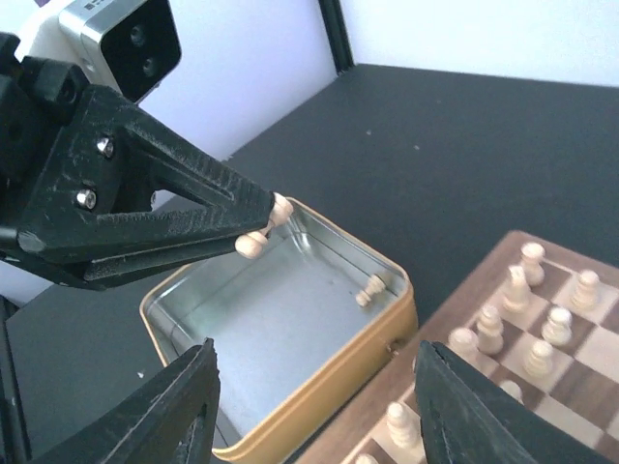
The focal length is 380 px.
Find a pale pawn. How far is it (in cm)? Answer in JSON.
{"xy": [557, 328], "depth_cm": 23.5}
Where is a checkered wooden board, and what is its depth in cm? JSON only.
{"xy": [576, 398], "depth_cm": 21.9}
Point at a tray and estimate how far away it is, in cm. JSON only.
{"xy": [297, 345], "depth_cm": 33.0}
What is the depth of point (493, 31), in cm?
54.2
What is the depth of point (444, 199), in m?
0.402
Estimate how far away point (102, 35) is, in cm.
15.1
